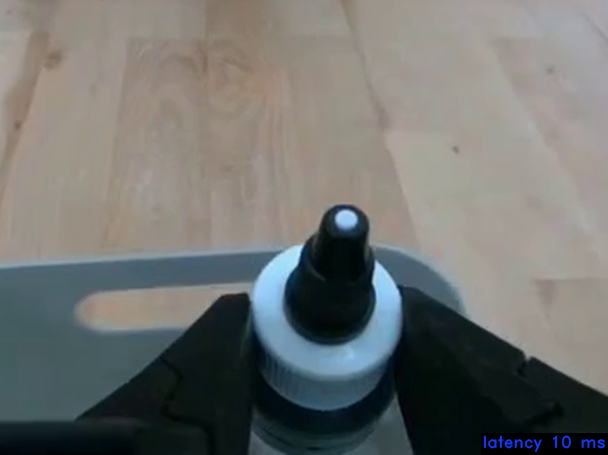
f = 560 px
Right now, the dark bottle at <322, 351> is 2 centimetres from the gripper tips.
